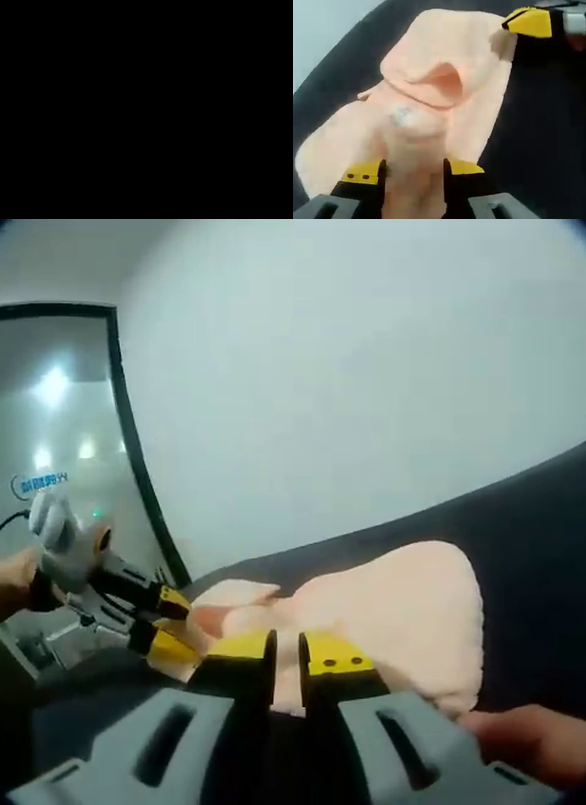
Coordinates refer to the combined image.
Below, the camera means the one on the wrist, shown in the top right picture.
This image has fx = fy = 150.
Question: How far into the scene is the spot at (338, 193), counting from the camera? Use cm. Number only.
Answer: 5.9

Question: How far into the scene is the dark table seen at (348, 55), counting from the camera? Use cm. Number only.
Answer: 29.4

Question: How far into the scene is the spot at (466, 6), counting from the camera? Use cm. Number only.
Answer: 28.3

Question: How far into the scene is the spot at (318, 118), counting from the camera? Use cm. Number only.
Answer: 21.3

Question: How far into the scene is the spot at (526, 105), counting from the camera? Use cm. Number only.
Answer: 15.1

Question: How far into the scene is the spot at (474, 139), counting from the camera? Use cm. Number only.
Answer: 13.6

